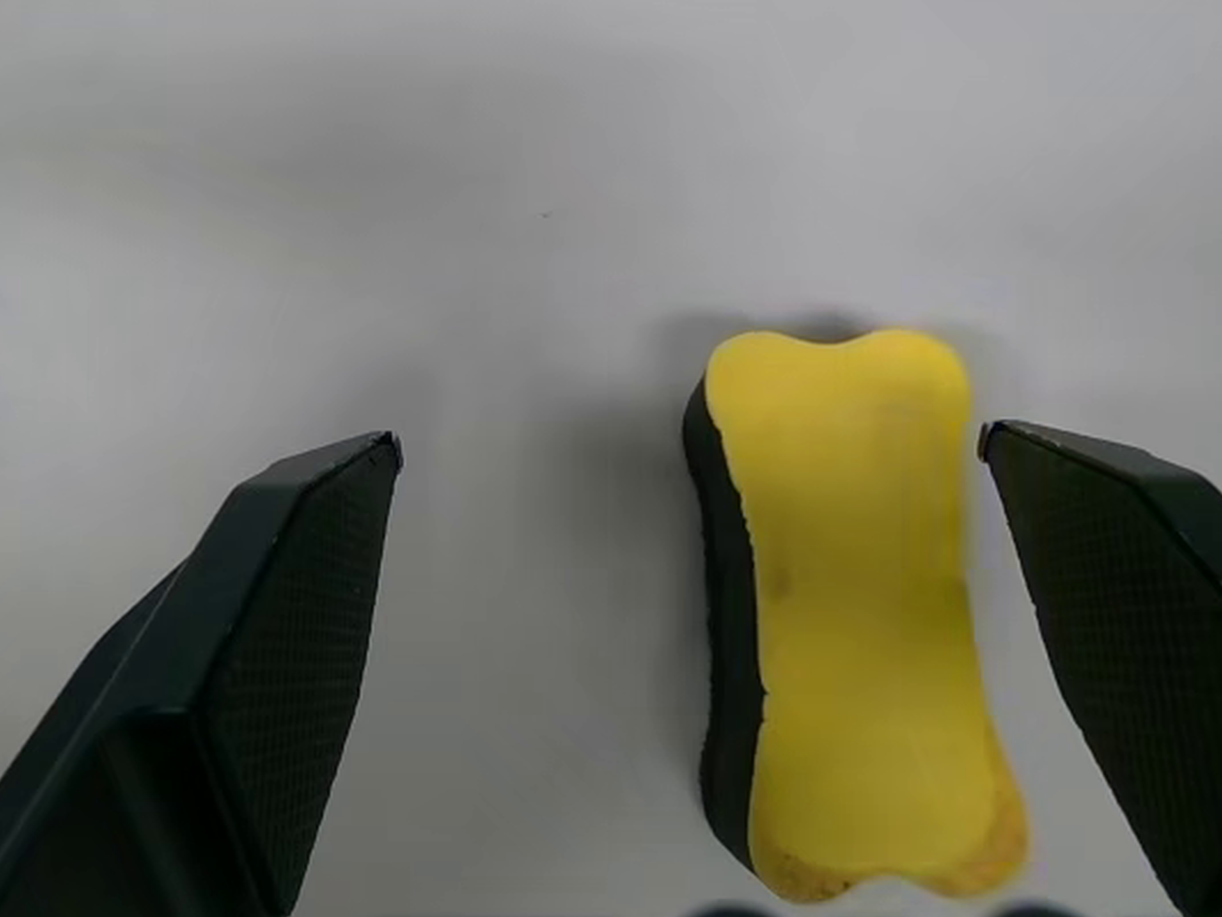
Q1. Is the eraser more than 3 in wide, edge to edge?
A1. no

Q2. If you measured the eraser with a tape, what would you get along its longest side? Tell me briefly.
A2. Tip to tip, the eraser measures about 2.6 in.

